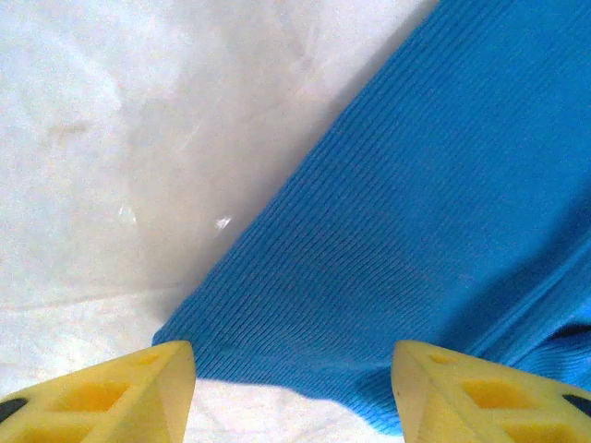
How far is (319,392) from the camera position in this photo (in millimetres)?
135

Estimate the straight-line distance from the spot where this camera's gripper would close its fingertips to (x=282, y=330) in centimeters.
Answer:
1.9

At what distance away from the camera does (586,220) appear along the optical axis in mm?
111

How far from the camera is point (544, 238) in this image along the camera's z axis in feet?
0.374

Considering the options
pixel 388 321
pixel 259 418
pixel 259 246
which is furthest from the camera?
pixel 259 418

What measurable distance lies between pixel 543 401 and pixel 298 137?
0.234 feet

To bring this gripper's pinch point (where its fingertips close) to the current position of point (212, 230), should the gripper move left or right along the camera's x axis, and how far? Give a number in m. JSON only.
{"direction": "left", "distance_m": 0.022}

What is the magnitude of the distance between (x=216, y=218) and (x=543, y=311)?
117 mm

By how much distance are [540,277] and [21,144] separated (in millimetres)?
155

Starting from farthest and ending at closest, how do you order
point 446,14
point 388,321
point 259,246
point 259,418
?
point 259,418
point 388,321
point 259,246
point 446,14

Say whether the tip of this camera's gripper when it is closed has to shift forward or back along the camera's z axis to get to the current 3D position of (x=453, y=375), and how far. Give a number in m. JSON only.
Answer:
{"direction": "back", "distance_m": 0.022}

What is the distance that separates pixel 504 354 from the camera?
13.1 centimetres

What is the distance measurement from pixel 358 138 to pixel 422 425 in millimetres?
66

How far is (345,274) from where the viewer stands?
0.108 m

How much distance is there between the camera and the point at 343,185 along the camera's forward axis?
3.73 inches

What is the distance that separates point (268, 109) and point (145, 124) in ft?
0.094

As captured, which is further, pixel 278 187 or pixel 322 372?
pixel 322 372

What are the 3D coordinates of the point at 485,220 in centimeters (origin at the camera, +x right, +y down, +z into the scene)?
(5.8, -0.1, 10.7)

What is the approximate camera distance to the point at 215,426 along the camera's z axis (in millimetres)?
143

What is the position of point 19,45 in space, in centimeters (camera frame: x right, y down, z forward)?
(-5.5, -3.6, 7.3)

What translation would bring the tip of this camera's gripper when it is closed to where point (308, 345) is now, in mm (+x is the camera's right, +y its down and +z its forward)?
(5, 5, 25)

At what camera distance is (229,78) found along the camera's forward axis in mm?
80

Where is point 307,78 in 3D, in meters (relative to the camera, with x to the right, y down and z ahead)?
(0.004, -0.033, 0.082)

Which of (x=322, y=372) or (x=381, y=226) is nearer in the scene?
(x=381, y=226)

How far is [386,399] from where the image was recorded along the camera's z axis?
134mm
